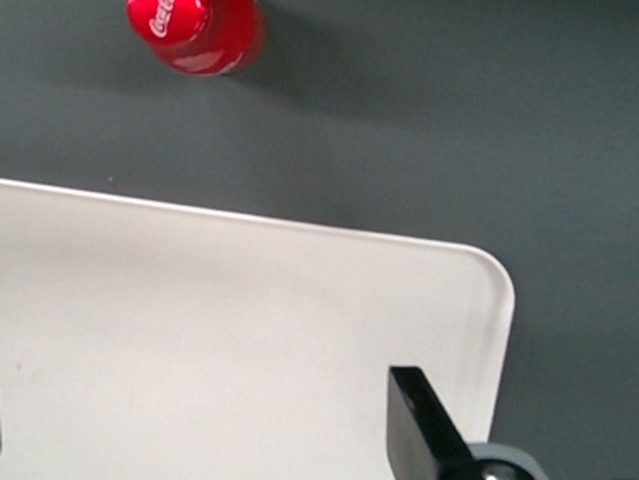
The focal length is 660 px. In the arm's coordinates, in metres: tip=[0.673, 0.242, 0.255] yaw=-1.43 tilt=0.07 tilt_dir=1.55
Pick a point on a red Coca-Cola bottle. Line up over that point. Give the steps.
Red Coca-Cola bottle: pixel (194, 12)
Going straight down, the gripper lands at: (245, 186)
Offset right in the image: about -0.005 m
Offset up in the image: about 0.093 m
Image right, in the arm's axes = (cos(yaw), sin(yaw)) = (cos(-1.43), sin(-1.43)) = (0.140, -0.990)
Image up, in the arm's axes = (-sin(yaw), cos(yaw)) = (0.990, 0.140)
Move = offset right * image right + offset up * image up = -0.005 * (0.140, -0.990) + 0.093 * (0.990, 0.140) = (0.091, 0.018) m
New position = tip + move = (0.673, 0.242) + (0.091, 0.018) = (0.764, 0.260) m
Length of the move = sqrt(0.091^2 + 0.018^2) = 0.093 m
Lined up already (within 0.02 m)? 0.093 >= 0.02, so no
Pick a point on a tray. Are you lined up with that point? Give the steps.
Tray: pixel (191, 357)
Going straight down, the gripper lands at: (245, 186)
Offset right in the image: about -0.038 m
Offset up in the image: about -0.114 m
Image right, in the arm's axes = (cos(yaw), sin(yaw)) = (cos(-1.43), sin(-1.43)) = (0.140, -0.990)
Image up, in the arm's axes = (-sin(yaw), cos(yaw)) = (0.990, 0.140)
Move = offset right * image right + offset up * image up = -0.038 * (0.140, -0.990) + (-0.114) * (0.990, 0.140) = (-0.118, 0.022) m
New position = tip + move = (0.673, 0.242) + (-0.118, 0.022) = (0.555, 0.264) m
Length of the move = sqrt((-0.118)^2 + 0.022^2) = 0.120 m
Lined up (within 0.02 m)? 0.120 >= 0.02, so no
